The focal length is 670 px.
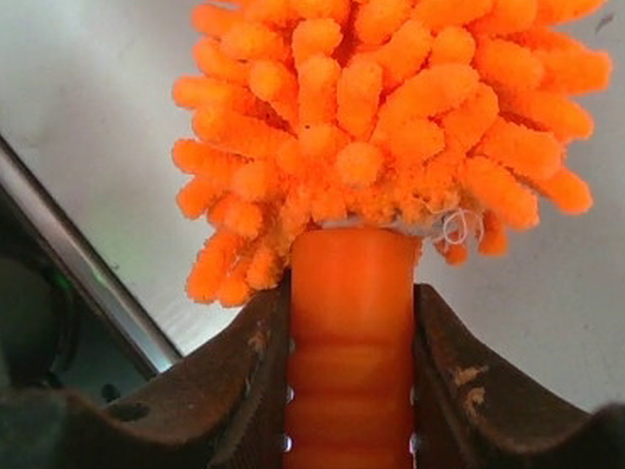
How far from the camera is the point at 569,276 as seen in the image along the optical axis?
0.905ft

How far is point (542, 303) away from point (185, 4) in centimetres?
20.7

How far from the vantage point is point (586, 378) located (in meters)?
0.270

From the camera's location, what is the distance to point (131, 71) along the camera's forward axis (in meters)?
0.306

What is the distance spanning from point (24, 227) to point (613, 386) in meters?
0.256

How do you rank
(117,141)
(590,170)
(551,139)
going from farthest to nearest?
1. (117,141)
2. (590,170)
3. (551,139)

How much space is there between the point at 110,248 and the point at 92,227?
0.041ft

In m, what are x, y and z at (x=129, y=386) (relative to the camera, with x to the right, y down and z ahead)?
(-0.074, 0.062, 0.280)

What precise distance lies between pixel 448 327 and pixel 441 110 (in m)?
0.037

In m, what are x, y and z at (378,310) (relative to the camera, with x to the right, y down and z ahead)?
(0.012, 0.013, 0.118)

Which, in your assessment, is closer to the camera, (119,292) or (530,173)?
(530,173)

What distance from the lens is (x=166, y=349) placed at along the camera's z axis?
0.288 m

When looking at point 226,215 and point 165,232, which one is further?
point 165,232

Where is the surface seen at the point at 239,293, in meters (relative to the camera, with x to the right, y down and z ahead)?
(-0.014, 0.011, 0.131)

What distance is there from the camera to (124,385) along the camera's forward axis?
11.03 inches

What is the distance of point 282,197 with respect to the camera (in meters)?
0.124

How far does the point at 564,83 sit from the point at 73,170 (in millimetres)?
241

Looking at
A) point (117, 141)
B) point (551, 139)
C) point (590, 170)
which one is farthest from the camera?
point (117, 141)

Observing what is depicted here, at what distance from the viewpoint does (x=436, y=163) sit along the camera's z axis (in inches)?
4.50

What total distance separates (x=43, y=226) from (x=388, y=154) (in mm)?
224

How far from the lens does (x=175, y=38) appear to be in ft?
1.002

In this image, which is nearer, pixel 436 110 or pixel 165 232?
pixel 436 110

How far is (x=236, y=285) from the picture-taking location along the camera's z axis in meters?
0.131
